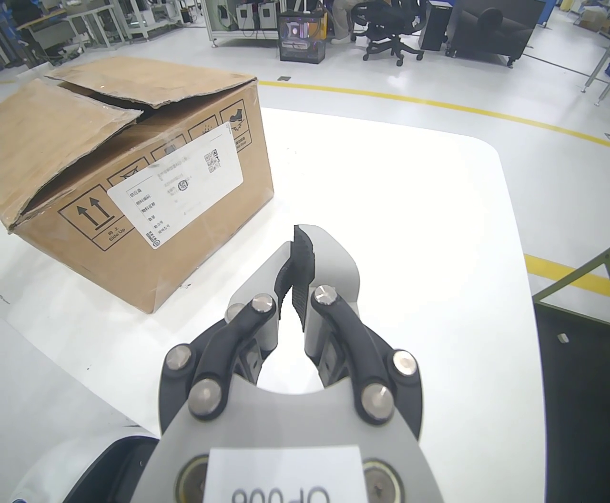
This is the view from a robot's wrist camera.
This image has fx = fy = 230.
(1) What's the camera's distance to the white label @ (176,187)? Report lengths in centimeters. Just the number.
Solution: 21.9
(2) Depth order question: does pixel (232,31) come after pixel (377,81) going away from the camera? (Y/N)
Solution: Y
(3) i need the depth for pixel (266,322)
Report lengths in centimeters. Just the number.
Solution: 8.2
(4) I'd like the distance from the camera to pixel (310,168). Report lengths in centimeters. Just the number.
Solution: 40.0
